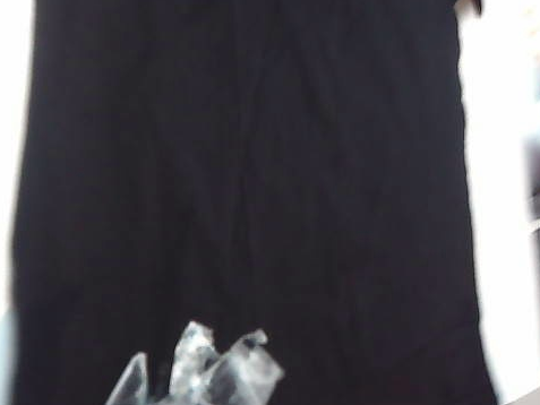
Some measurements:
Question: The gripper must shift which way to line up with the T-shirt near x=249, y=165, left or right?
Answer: The answer is right.

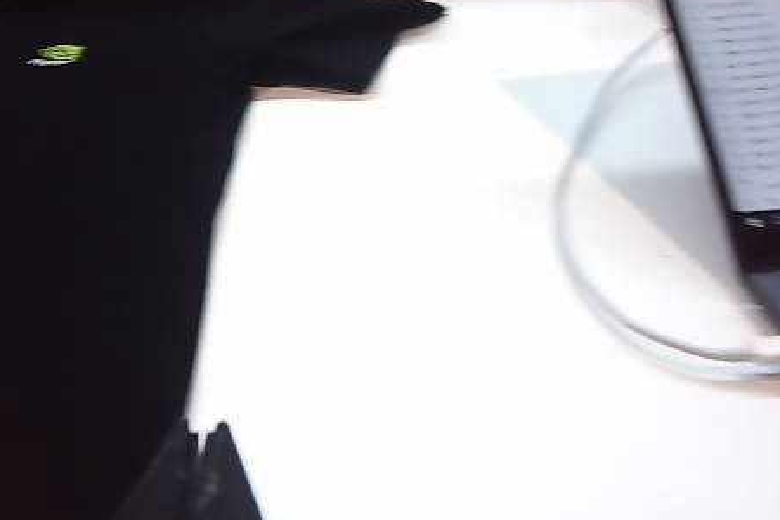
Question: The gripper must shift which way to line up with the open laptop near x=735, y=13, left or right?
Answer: The answer is right.

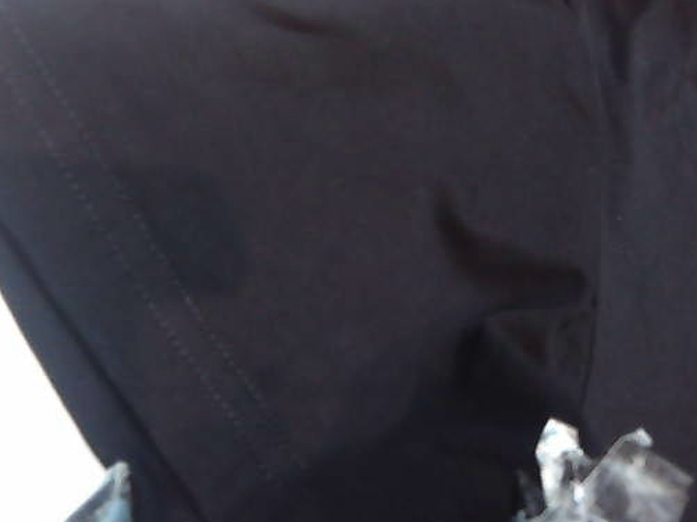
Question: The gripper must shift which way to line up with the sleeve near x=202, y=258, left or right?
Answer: The answer is left.

